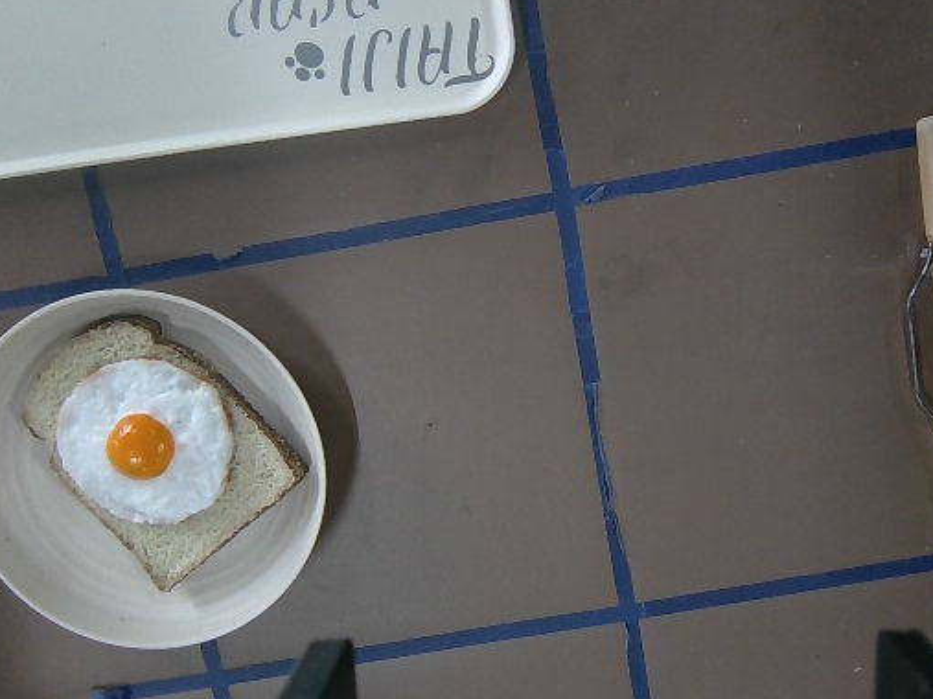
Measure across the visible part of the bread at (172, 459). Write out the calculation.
True span: about 13.4 cm
Edge pixels: (69, 345), (238, 532)
Span in the image = sqrt((238 - 69)^2 + (532 - 345)^2) = 252 px
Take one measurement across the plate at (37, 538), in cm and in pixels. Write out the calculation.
True span: about 19.9 cm
Edge pixels: (139, 291), (139, 646)
Span in the image = 646 - 291 = 355 px
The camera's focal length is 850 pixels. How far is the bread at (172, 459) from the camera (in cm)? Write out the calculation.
Depth = focal length * true span / span in the image = 850 * 13.4 / 252 = 45.2 cm
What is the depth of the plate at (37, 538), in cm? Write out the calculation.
Depth = focal length * true span / span in the image = 850 * 19.9 / 355 = 47.6 cm
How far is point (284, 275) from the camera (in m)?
0.461
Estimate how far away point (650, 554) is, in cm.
48.7
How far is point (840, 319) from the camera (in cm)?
46.6
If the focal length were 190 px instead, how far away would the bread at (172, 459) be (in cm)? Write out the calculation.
Depth = focal length * true span / span in the image = 190 * 13.4 / 252 = 10.1 cm
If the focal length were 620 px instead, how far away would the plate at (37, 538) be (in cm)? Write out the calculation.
Depth = focal length * true span / span in the image = 620 * 19.9 / 355 = 34.8 cm
